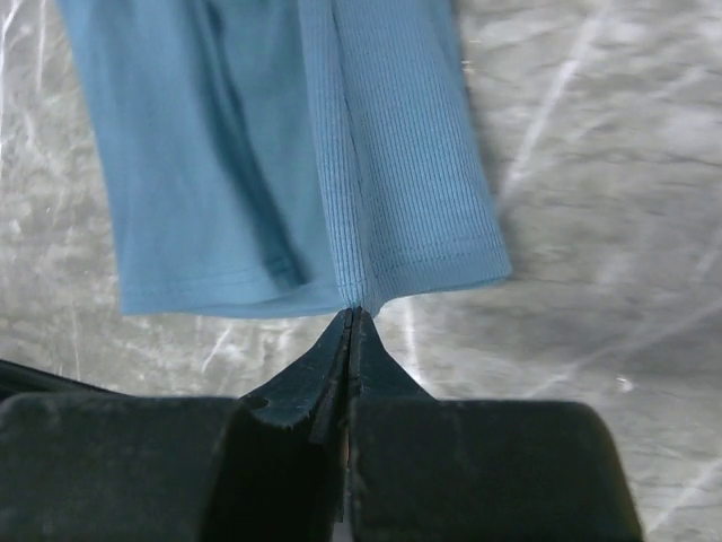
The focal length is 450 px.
Need depth of point (407, 243) from the camera. Measure in cm. Format: JSON
=> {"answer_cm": 16.5}
What's the camera's distance to point (230, 298) (cm)? Format: JSON
=> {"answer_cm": 21.6}
When you look at this photo, can you tell me which of the two, point (208, 132) or point (336, 113), is positioned farther away from the camera that took it? Format: JSON
=> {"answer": "point (208, 132)"}
Distance between point (336, 113) and point (230, 298) please
Measure in cm. Format: JSON
=> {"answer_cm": 10.4}
